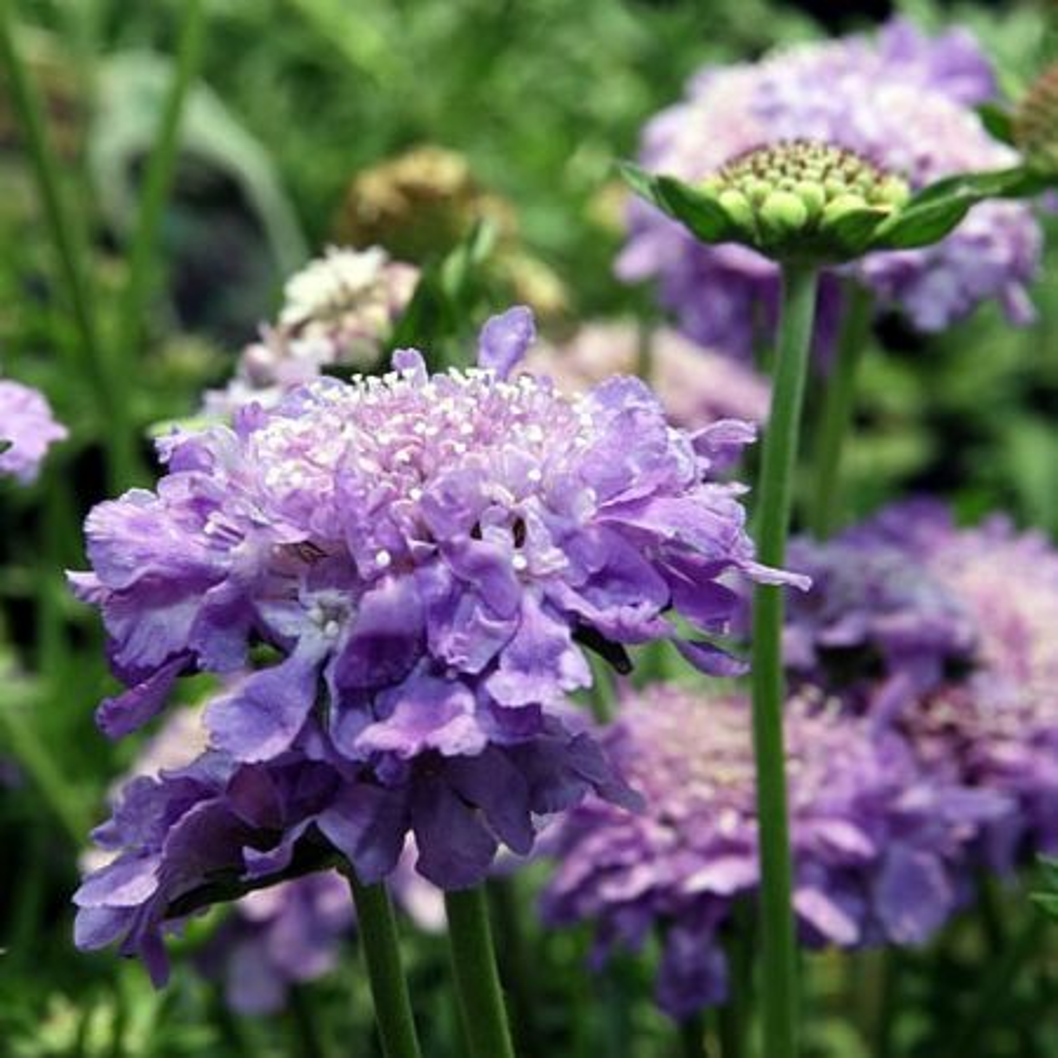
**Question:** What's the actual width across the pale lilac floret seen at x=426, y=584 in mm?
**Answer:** about 50 millimetres

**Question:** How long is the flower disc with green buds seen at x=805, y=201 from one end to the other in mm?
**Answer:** about 18 millimetres

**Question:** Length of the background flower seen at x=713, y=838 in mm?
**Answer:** about 44 millimetres

